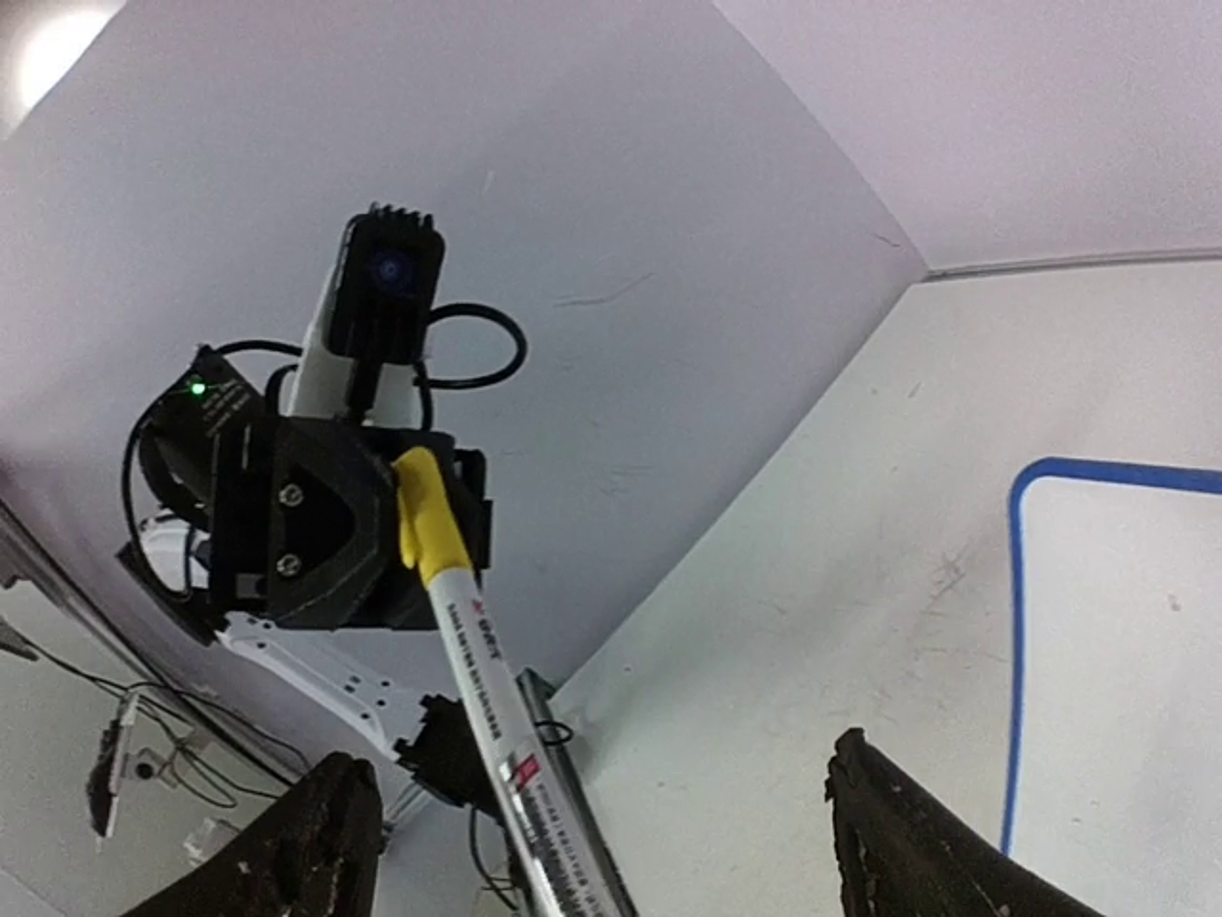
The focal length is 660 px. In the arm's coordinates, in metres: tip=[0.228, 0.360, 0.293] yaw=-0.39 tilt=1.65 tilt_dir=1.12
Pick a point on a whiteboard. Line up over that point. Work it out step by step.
Whiteboard: at (1114, 807)
Going straight down, the gripper lands: below the image
Offset right in the image: about 0.070 m
Offset up in the image: about 0.043 m
Image right, in the arm's axes = (cos(yaw), sin(yaw)) = (cos(-0.39), sin(-0.39)) = (0.925, -0.380)
Image up, in the arm's axes = (-sin(yaw), cos(yaw)) = (0.380, 0.925)
Move = offset right * image right + offset up * image up = 0.070 * (0.925, -0.380) + 0.043 * (0.380, 0.925) = (0.081, 0.013) m
Target = tip + move = (0.228, 0.360) + (0.081, 0.013) = (0.309, 0.373) m
Distance to move = sqrt(0.081^2 + 0.013^2) = 0.082 m
Lined up already (within 0.02 m)? 0.082 >= 0.02, so no
